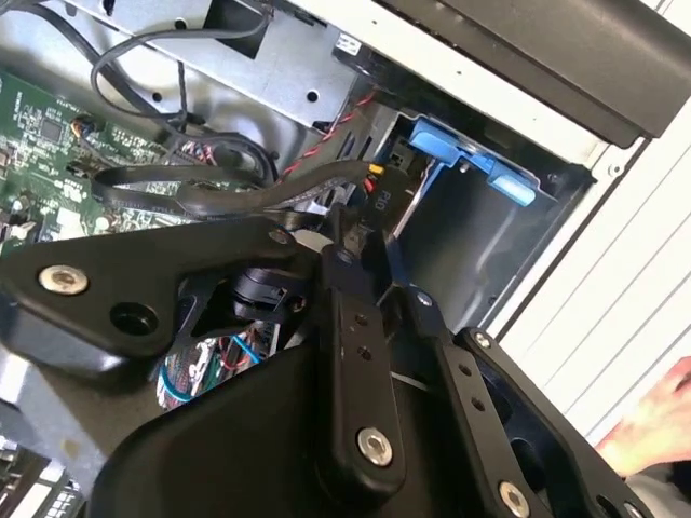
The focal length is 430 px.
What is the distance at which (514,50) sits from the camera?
4.79 inches

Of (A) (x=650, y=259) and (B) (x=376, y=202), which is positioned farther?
(A) (x=650, y=259)

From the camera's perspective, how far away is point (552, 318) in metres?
0.358

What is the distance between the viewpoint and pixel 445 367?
93mm

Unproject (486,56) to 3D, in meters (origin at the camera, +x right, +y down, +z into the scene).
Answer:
(0.041, -0.058, 0.122)

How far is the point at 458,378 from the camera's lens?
0.090 m

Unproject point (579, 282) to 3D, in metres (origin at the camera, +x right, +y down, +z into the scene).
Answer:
(0.191, 0.021, 0.345)

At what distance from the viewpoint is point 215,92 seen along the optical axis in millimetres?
275

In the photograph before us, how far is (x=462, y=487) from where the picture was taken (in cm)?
7.1

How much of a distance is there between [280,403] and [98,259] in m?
0.042

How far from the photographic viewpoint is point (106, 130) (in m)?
0.270

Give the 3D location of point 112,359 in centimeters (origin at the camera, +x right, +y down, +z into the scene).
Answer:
(-3.5, 1.6, 6.4)

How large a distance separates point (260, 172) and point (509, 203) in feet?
0.542

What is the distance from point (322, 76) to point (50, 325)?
0.159 metres

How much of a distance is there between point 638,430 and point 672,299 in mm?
272

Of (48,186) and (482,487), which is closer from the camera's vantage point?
(482,487)

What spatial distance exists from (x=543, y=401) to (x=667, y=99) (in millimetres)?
100

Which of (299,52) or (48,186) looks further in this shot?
(48,186)

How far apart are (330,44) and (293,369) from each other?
5.95 inches

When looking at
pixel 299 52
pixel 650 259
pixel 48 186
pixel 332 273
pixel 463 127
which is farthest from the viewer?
pixel 650 259

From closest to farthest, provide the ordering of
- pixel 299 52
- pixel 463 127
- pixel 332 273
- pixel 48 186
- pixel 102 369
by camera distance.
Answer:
pixel 102 369
pixel 332 273
pixel 463 127
pixel 299 52
pixel 48 186

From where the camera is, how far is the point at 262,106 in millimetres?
280

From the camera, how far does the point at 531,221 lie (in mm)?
166
